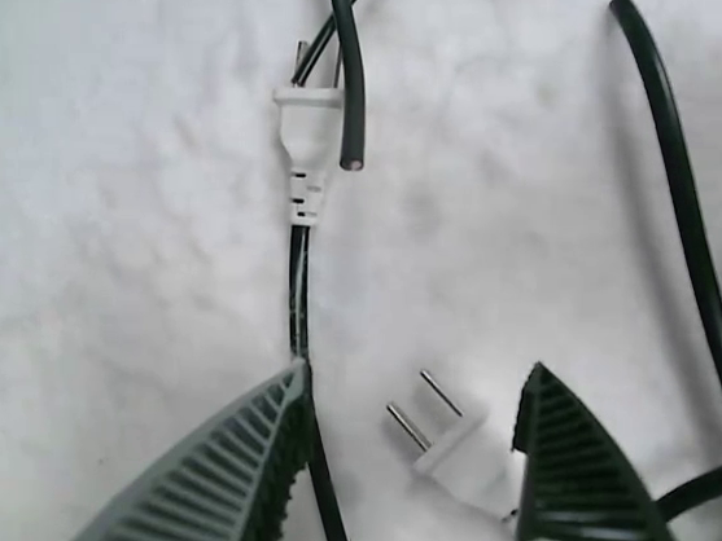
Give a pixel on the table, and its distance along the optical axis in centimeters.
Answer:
[91, 220], 18.9 centimeters

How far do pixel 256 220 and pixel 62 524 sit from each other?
0.368ft

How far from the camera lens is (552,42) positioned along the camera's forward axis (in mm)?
154

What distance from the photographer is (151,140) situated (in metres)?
0.186

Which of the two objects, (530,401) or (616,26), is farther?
(616,26)

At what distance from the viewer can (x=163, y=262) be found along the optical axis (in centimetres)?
18.0

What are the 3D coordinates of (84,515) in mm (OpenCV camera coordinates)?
(-85, 75, 178)

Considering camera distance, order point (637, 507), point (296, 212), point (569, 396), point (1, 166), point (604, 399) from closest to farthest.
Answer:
point (637, 507) → point (569, 396) → point (604, 399) → point (296, 212) → point (1, 166)

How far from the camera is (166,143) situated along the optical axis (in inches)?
7.25

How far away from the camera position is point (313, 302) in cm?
16.5

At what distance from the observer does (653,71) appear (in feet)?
0.460

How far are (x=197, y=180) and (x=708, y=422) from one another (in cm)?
15.0

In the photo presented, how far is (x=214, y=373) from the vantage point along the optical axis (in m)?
0.171

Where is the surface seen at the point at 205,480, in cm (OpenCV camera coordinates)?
(-2.4, 3.3, 9.1)

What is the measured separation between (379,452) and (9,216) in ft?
0.485

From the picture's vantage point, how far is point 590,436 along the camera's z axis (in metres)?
0.102

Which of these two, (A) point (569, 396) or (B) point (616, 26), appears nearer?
(A) point (569, 396)
